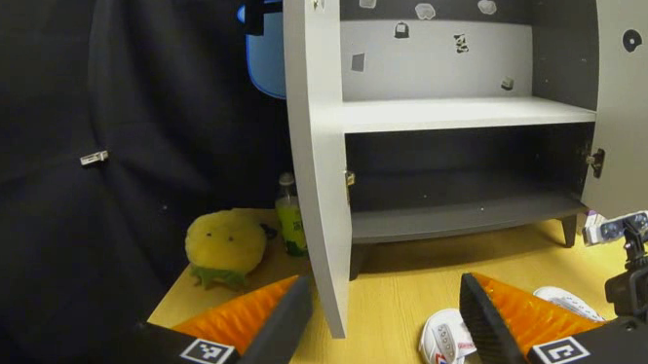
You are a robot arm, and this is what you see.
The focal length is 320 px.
Query: Taking depth into account, what's the distance between the shoe cabinet @ (457, 72) and the point at (343, 129)? No need to be exact.
Result: Around 389 millimetres, point to point.
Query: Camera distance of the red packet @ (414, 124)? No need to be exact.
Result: There isn't a red packet in this view.
Query: Tell me the distance from the camera to the point at (409, 319). No need to be exact.
Result: It's about 446 millimetres away.
Query: does the point at (146, 229) sit closer to the lens than the point at (531, 142) does
Reply YES or NO.
Result: NO
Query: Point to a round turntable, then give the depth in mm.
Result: I can't spot any round turntable.
